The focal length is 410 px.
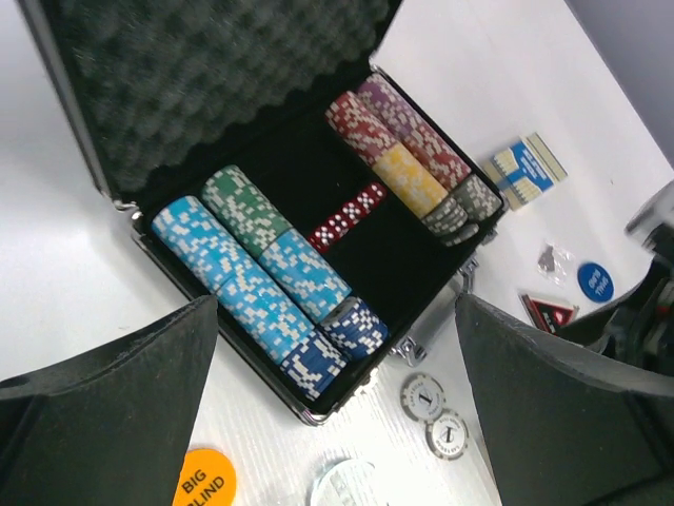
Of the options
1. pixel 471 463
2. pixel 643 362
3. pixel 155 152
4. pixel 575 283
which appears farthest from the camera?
pixel 575 283

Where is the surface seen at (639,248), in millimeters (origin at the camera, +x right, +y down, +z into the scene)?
(383, -10, 521)

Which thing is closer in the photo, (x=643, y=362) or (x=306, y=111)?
(x=643, y=362)

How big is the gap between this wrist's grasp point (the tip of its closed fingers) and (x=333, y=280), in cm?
16.4

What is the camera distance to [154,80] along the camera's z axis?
0.230 meters

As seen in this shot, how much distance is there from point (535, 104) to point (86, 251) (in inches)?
21.85

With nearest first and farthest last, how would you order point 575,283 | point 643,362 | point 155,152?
point 643,362 < point 155,152 < point 575,283

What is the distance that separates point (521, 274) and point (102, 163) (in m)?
0.396

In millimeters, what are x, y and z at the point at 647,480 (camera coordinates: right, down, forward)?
(46, 34, 61)

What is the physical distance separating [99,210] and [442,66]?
0.425 m

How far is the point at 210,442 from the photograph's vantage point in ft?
0.953

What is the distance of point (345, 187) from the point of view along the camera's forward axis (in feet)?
1.283

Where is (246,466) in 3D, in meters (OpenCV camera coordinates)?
(-0.067, 0.151, 0.293)

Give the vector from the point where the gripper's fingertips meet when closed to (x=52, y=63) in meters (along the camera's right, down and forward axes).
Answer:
(-0.123, -0.101, 0.027)

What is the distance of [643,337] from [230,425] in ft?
0.894

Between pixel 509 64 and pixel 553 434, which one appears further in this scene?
pixel 509 64

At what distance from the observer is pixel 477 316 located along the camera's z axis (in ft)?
0.417

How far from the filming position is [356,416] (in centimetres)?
33.0

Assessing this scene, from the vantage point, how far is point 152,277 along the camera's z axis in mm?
316

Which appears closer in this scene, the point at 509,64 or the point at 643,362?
the point at 643,362

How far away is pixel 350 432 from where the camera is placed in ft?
1.064

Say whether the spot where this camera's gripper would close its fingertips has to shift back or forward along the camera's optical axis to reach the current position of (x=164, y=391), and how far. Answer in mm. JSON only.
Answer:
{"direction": "back", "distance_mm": 45}

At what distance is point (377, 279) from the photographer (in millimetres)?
366

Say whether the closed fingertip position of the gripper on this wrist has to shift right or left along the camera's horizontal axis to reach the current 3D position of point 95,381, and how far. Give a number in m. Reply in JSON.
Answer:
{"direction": "left", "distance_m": 0.044}

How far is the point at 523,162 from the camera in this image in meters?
0.473

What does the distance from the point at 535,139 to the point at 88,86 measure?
0.470 m

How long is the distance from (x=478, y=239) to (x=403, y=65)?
0.802 ft
